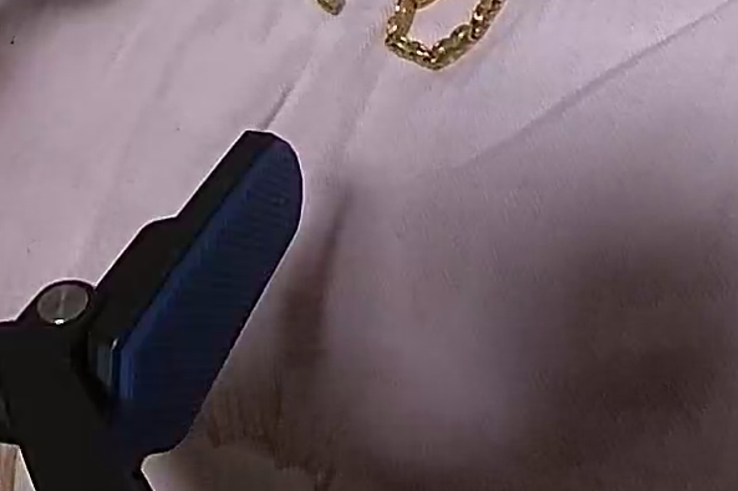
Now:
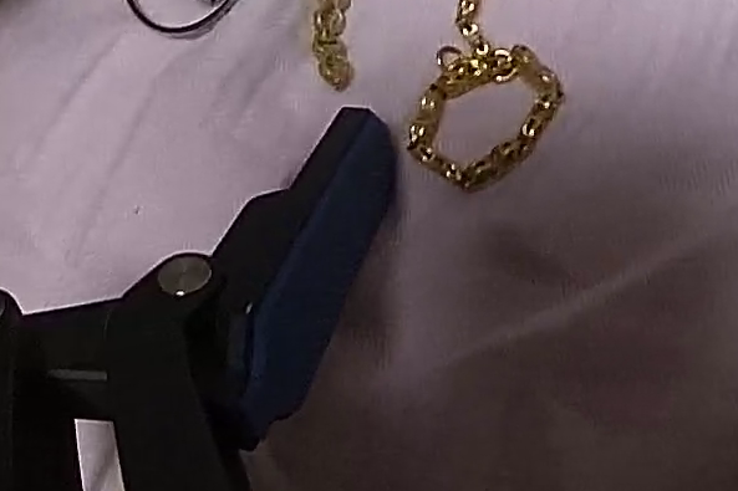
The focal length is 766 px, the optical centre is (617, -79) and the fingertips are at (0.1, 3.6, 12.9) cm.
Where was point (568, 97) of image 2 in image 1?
out of view
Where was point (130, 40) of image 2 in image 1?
[160, 9]
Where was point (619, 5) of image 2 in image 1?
out of view
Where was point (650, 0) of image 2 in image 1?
out of view
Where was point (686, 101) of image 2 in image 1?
out of view
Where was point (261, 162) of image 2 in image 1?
[275, 75]
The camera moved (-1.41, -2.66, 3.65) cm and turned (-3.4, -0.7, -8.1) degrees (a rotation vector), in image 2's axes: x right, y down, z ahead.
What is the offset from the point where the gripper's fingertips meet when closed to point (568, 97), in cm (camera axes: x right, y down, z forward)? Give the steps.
Match in image 1: out of view, so can't triangulate
Estimated depth ≈ 12.2 cm
Right of the camera = (x - centre x) · depth / focal length = (568 - 617) · 12.2 / 766 = -0.8 cm
Down from the camera = (y - centre y) · depth / focal length = (97 - (-79)) · 12.2 / 766 = 2.8 cm
Offset = (right, down, depth) - fingertips = (-0.8, 2.8, 12.2) - (0.1, 3.6, 12.9) = (-0.9, -0.8, -0.7) cm
Is that point where the fingertips would close? yes
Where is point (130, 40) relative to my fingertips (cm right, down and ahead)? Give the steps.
Match in image 1: (160, 9)
Lens distortion: too large to triangulate
Estimated depth ≈ 12.3 cm
Right of the camera ≈ -9.3 cm
Down from the camera ≈ 2.3 cm
Offset = (right, down, depth) - fingertips = (-9.3, 2.3, 12.3) - (0.1, 3.6, 12.9) = (-9.4, -1.3, -0.6) cm
Is that point where the fingertips would close? no
